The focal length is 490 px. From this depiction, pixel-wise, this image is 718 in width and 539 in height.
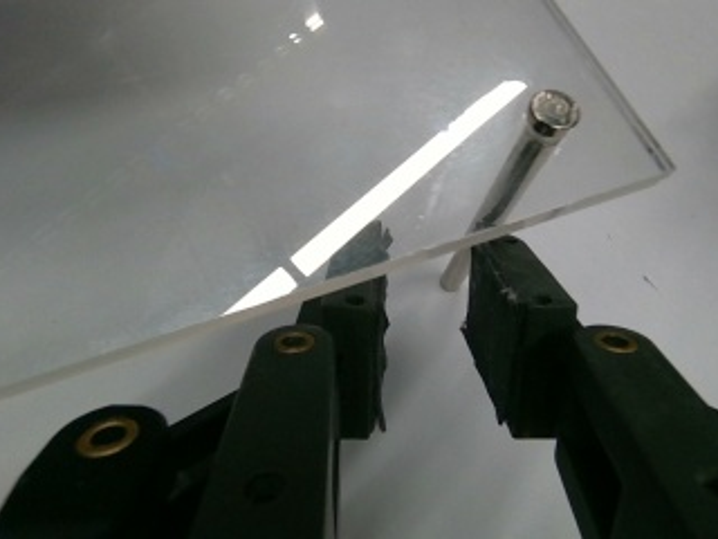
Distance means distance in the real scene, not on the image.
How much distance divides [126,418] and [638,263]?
6.05 inches

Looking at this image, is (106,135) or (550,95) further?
(106,135)

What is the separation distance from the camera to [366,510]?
0.344 feet

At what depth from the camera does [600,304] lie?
144 mm

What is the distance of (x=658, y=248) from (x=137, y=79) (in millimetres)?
175

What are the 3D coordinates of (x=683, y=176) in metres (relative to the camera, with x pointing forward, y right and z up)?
(0.182, 0.128, 0.037)

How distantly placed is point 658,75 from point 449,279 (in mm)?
165

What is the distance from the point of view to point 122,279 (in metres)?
0.117

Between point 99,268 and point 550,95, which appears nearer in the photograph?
point 550,95

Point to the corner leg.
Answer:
(514, 169)

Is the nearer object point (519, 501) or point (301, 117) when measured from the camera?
point (519, 501)

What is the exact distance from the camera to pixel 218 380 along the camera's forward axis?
0.109 metres

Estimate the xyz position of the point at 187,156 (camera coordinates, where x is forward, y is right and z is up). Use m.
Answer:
(0.138, -0.047, 0.031)

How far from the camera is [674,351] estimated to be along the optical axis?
141 millimetres

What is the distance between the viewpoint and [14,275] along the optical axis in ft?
0.374

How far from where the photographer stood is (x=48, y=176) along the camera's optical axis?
0.416 feet

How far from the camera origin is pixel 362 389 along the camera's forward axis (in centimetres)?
7.9

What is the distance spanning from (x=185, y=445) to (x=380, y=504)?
5.8cm
